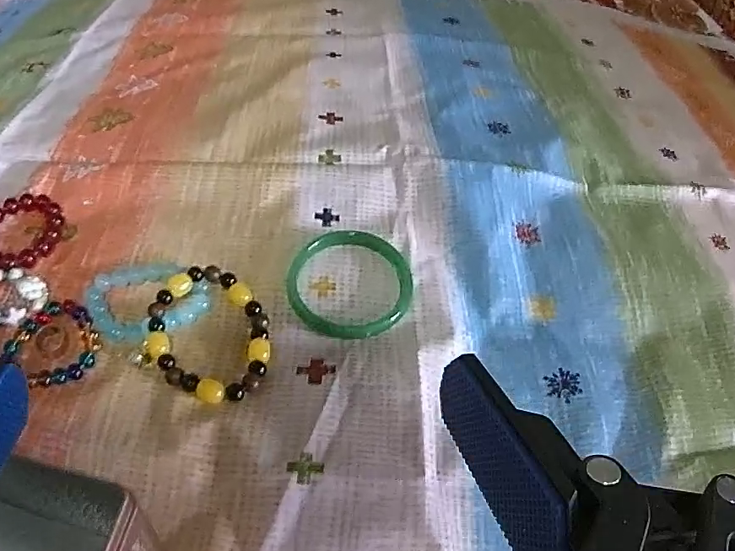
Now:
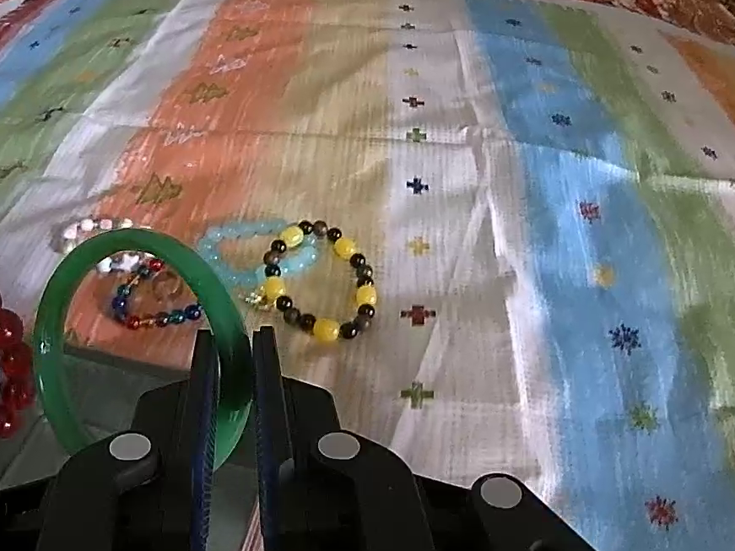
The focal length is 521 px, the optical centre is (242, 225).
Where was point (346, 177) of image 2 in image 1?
[248, 211]
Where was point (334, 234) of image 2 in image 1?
[228, 279]
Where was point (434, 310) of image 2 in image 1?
[334, 364]
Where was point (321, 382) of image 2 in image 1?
[201, 452]
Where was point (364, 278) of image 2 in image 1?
[258, 329]
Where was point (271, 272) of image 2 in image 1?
[154, 326]
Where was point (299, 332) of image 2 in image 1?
[181, 394]
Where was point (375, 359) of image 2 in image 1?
[263, 424]
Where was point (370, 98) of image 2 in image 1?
[283, 116]
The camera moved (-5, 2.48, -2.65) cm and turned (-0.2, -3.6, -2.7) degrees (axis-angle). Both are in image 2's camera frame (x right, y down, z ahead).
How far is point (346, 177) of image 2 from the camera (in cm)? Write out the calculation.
In image 1: (248, 211)
Lens distortion: small
Corrected for the turn = (248, 211) rotated by (0.2, 3.6, 2.7) degrees = (281, 210)
Shift in x = 281 - 346 = -65 px
Pixels from centre = 281 - 242 = 39 px
Depth = (focal length · move right - pixels from centre · move ahead) / shift = (521 · (-5) - 39 · (-2.65)) / (-65) = (-2605 - (-103.35)) / (-65) = -2501.65 / (-65) = 38.5 cm
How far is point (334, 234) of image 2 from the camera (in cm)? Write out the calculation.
In image 1: (228, 279)
Lens distortion: small
Corrected for the turn = (228, 279) rotated by (0.2, 3.6, 2.7) degrees = (258, 277)
Shift in x = 258 - 334 = -76 px
Pixels from centre = 258 - 242 = 16 px
Depth = (focal length · move right - pixels from centre · move ahead) / shift = (521 · (-5) - 16 · (-2.65)) / (-76) = (-2605 - (-42.4)) / (-76) = -2562.6 / (-76) = 33.7 cm
